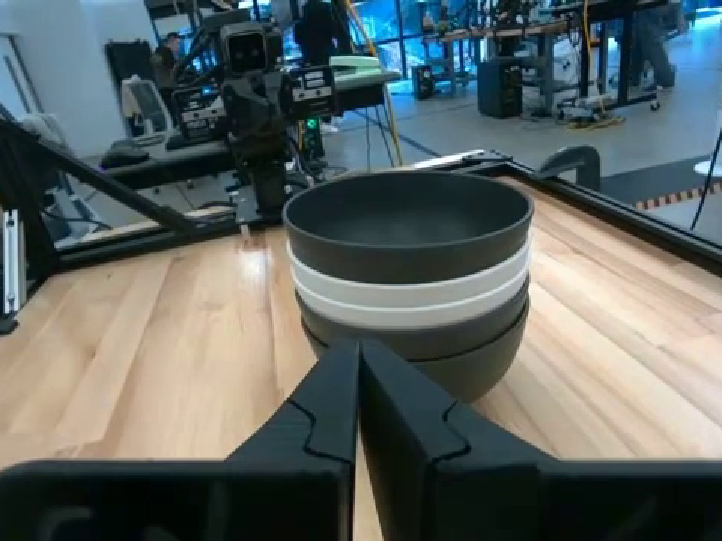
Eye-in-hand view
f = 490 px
What distance separates the surface at x=584, y=161 from the camera? (in mm)
695

Is the surface at x=400, y=421 more distant from the camera than 100 millimeters?
Nope

If I drew a straight line from the surface at x=349, y=426 to the surface at x=51, y=424, how long would it be? (in mm)
413

Estimate depth: the surface at x=424, y=146. (in mm)
4585

Estimate the real-world distance between the surface at x=527, y=244 and the surface at x=400, y=421. (in mm)
214

Measured from the camera, is the surface at x=221, y=179 farther than the surface at x=51, y=424?
Yep

Depth of the surface at x=527, y=244 from the viewer? (in mm)
267

Please report the distance between the lens and the surface at x=349, y=426. (in mm)
67

